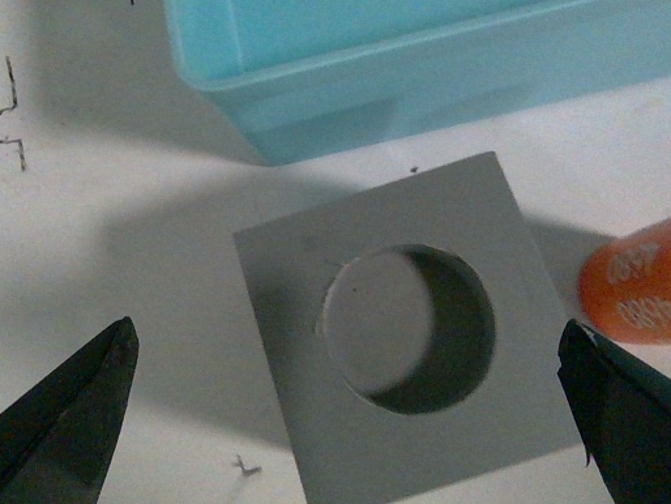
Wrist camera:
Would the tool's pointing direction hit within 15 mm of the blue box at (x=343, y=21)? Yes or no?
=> no
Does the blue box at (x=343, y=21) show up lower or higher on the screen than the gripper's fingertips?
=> The blue box at (x=343, y=21) is higher in the picture.
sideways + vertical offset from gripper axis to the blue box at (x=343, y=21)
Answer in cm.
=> To center the blue box at (x=343, y=21) on the tool axis, the gripper moves 2 cm to the right and 2 cm up.
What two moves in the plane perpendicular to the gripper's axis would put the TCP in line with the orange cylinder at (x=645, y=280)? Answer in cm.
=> You'd move 11 cm to the right and 4 cm down.
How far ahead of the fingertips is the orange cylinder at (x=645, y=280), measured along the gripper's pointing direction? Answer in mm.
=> 62 mm.
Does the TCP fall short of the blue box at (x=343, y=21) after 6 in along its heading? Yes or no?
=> yes
